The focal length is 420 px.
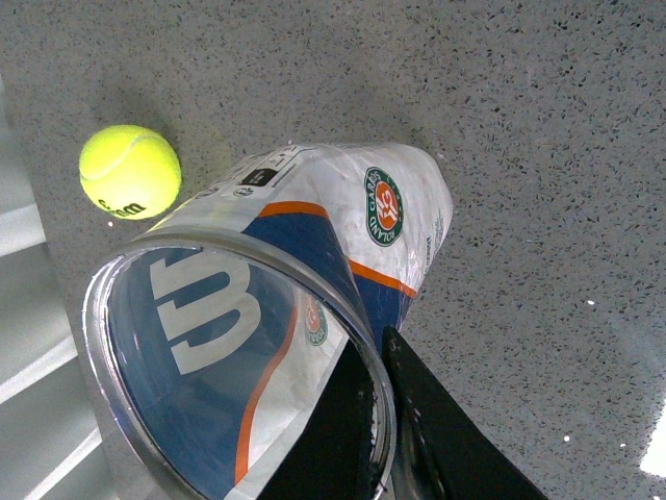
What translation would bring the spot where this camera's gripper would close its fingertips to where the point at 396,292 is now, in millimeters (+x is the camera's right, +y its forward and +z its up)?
(11, 29, 10)

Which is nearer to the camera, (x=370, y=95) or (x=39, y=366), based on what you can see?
(x=370, y=95)

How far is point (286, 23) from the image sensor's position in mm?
262

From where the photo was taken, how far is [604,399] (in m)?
0.273

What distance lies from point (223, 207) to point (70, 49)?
345 mm

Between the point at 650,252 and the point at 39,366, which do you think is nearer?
the point at 650,252

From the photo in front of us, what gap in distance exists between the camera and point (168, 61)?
30.2cm

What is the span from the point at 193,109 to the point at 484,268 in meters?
0.236

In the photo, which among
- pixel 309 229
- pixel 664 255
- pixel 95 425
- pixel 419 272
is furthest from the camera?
pixel 95 425

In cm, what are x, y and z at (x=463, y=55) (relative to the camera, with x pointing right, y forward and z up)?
(7.4, 23.3, 11.3)

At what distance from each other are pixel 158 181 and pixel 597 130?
280 mm

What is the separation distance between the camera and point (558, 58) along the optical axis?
0.219 meters

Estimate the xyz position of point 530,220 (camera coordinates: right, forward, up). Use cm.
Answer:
(11.9, 25.0, 2.2)

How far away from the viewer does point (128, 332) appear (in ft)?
0.351

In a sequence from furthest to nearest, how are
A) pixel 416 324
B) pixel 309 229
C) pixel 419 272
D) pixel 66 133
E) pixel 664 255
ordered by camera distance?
pixel 66 133
pixel 416 324
pixel 664 255
pixel 419 272
pixel 309 229

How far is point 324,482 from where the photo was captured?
5.7 cm

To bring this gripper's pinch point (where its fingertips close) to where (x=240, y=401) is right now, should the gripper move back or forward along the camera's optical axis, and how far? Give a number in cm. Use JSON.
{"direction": "forward", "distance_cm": 2.2}

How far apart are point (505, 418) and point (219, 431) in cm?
25.5

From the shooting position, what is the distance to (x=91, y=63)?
1.075 feet

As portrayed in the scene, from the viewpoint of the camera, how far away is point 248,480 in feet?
0.348

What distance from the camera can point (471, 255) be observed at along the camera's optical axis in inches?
10.50

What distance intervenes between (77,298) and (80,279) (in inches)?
1.15

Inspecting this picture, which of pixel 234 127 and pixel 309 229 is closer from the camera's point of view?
pixel 309 229

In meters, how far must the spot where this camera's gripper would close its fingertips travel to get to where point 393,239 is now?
0.048

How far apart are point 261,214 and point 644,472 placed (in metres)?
0.337

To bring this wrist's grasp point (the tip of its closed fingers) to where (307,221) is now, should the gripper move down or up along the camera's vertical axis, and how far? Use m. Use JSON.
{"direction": "up", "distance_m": 0.029}

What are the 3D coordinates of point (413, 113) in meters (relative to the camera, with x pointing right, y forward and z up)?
(0.050, 0.253, 0.087)
